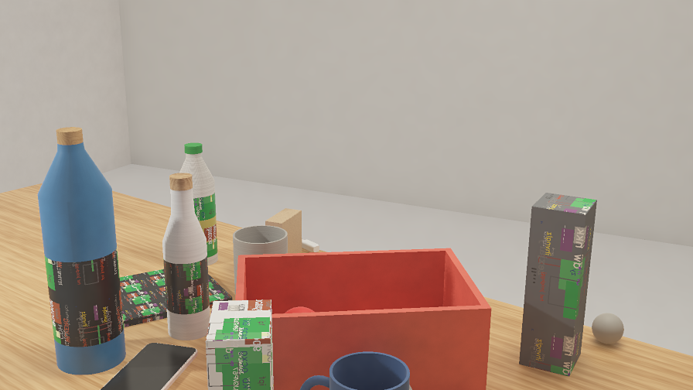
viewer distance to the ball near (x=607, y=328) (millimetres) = 1053
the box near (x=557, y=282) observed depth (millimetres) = 962
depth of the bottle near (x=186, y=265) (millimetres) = 1043
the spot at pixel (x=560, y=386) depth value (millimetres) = 965
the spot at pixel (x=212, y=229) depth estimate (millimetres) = 1330
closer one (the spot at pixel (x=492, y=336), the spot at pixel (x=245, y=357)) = spot at pixel (x=245, y=357)
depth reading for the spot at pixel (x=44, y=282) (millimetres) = 1266
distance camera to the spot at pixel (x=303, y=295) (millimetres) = 1079
